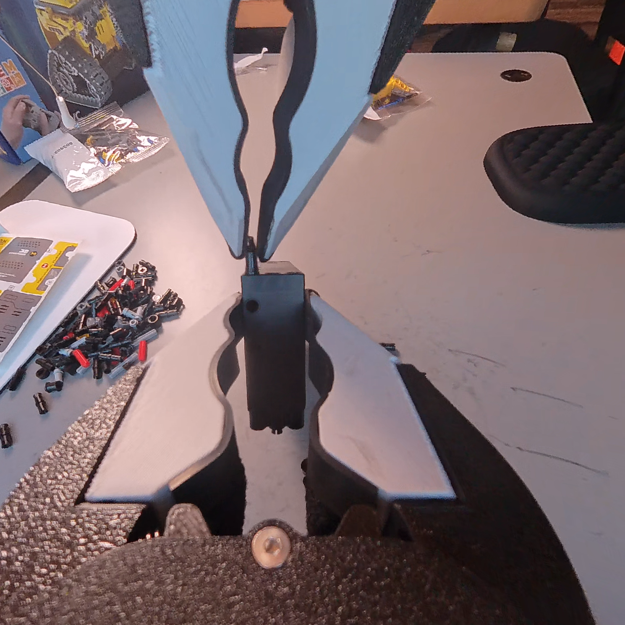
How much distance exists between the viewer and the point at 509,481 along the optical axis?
2.67 inches

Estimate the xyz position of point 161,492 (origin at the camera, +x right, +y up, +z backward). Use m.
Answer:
(-0.029, -0.034, -0.058)

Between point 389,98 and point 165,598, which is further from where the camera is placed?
point 389,98

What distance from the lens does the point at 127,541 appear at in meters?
0.051

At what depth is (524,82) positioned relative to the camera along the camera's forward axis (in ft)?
1.545

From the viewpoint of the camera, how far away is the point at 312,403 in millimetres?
211

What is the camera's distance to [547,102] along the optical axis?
1.434ft

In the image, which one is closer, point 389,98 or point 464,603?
point 464,603

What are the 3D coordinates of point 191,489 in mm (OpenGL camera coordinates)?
(-24, -35, -61)

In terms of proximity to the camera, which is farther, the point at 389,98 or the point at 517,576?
the point at 389,98

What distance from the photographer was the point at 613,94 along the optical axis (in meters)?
0.864

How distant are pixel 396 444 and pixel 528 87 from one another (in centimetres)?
54.3

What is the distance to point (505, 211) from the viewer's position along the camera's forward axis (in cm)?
32.1

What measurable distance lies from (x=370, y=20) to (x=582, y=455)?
225 millimetres

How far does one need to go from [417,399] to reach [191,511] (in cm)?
5.8

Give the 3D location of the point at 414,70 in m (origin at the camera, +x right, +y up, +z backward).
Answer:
(0.132, 0.325, -0.507)

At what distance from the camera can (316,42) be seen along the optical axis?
9.2 cm

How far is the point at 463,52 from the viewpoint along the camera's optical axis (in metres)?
0.578

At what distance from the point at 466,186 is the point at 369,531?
35.1 centimetres

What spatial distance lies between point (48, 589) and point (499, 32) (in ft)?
2.489

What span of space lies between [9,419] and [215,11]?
257mm
